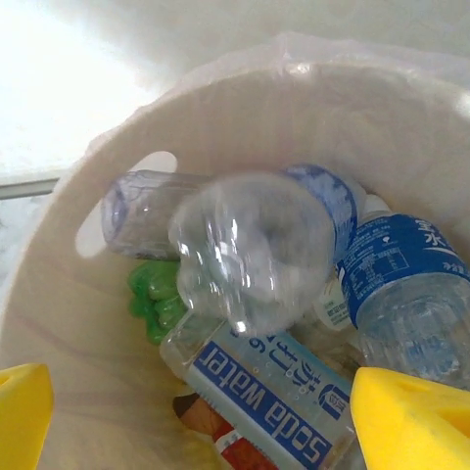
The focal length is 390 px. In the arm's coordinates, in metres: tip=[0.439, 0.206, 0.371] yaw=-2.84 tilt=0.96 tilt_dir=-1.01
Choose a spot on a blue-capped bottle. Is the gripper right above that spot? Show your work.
Blue-capped bottle: at (425, 322)
Spot straight below the gripper: (282, 412)
Gap right in the image: about 0.070 m
Gap up in the image: about 0.037 m
Image right, in the arm's axes = (cos(yaw), sin(yaw)) = (cos(-2.84), sin(-2.84)) = (-0.955, -0.297)
Image up, in the arm's axes = (-sin(yaw), cos(yaw)) = (0.297, -0.955)
Move = gap right * image right + gap up * image up = 0.070 * (-0.955, -0.297) + 0.037 * (0.297, -0.955) = (-0.056, -0.056) m
Goal = tip + move = (0.439, 0.206) + (-0.056, -0.056) = (0.383, 0.150) m
Distance to move = sqrt((-0.056)^2 + (-0.056)^2) = 0.079 m
Lined up (within 0.02 m)? 0.079 >= 0.02, so no
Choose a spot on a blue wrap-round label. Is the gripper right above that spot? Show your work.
Blue wrap-round label: at (397, 247)
Spot straight below the gripper: (282, 412)
Gap right in the image: about 0.068 m
Gap up in the image: about 0.079 m
Image right, in the arm's axes = (cos(yaw), sin(yaw)) = (cos(-2.84), sin(-2.84)) = (-0.955, -0.297)
Image up, in the arm's axes = (-sin(yaw), cos(yaw)) = (0.297, -0.955)
Move = gap right * image right + gap up * image up = 0.068 * (-0.955, -0.297) + 0.079 * (0.297, -0.955) = (-0.041, -0.096) m
Goal = tip + move = (0.439, 0.206) + (-0.041, -0.096) = (0.398, 0.110) m
Distance to move = sqrt((-0.041)^2 + (-0.096)^2) = 0.104 m
Lined up (within 0.02 m)? 0.104 >= 0.02, so no
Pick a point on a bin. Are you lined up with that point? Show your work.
Bin: at (427, 144)
Spot straight below the gripper: (282, 412)
Gap right in the image: about 0.089 m
Gap up in the image: about 0.122 m
Image right, in the arm's axes = (cos(yaw), sin(yaw)) = (cos(-2.84), sin(-2.84)) = (-0.955, -0.297)
Image up, in the arm's axes = (-sin(yaw), cos(yaw)) = (0.297, -0.955)
Move = gap right * image right + gap up * image up = 0.089 * (-0.955, -0.297) + 0.122 * (0.297, -0.955) = (-0.049, -0.143) m
Goal = tip + move = (0.439, 0.206) + (-0.049, -0.143) = (0.390, 0.063) m
Distance to move = sqrt((-0.049)^2 + (-0.143)^2) = 0.151 m
Lined up (within 0.02 m)? 0.151 >= 0.02, so no
